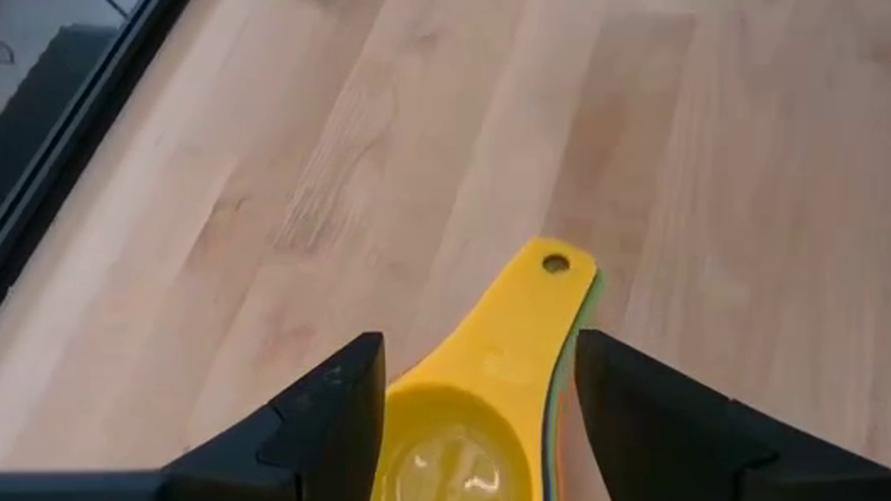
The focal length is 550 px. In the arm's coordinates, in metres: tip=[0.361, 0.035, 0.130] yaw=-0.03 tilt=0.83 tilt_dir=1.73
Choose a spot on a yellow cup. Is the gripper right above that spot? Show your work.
Yellow cup: at (455, 476)
Spot straight below the gripper: (515, 430)
Offset right in the image ≈ -0.022 m
Offset up in the image ≈ -0.013 m
Image right, in the arm's axes = (cos(yaw), sin(yaw)) = (cos(-0.03), sin(-0.03)) = (1.000, -0.030)
Image up, in the arm's axes = (-sin(yaw), cos(yaw)) = (0.030, 1.000)
Move = offset right · image right + offset up · image up = -0.022 · (1.000, -0.030) + (-0.013) · (0.030, 1.000) = (-0.022, -0.012) m
Target = tip + move = (0.361, 0.035) + (-0.022, -0.012) = (0.339, 0.023) m
Length of the move = √((-0.022)² + (-0.012)²) = 0.025 m
Lined up (within 0.02 m)? 0.025 ≥ 0.02, so no
